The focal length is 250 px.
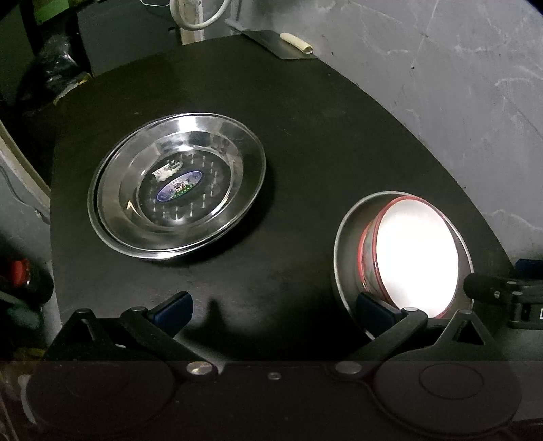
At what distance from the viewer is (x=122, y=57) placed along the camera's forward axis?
29.91 inches

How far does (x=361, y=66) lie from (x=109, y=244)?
428mm

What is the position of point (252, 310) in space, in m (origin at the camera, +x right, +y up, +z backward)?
(-0.018, -0.061, -0.187)

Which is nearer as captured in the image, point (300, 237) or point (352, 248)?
point (352, 248)

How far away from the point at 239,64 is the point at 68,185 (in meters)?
0.328

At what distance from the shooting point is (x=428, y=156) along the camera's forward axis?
300 mm

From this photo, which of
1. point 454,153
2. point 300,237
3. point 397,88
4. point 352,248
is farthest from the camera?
point 397,88

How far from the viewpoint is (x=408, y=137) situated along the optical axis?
31.2 cm

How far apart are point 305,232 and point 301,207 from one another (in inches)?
1.02

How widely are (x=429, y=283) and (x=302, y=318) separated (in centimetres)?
9.7

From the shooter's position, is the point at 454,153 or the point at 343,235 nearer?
the point at 343,235

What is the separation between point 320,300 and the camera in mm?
195

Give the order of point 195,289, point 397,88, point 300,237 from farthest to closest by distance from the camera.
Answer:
point 397,88 > point 300,237 > point 195,289

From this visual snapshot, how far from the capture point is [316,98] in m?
0.330

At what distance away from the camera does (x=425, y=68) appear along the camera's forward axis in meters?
0.245

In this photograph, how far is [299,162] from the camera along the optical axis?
26.3 centimetres

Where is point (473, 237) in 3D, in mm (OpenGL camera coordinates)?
(242, -8, -241)

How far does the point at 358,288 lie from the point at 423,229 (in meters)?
0.063

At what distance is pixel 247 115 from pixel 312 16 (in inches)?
11.48

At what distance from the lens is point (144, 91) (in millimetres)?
317

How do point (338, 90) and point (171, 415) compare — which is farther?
point (338, 90)

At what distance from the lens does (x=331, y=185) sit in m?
0.252

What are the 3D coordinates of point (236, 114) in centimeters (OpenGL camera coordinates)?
(-5.0, 14.7, -29.5)
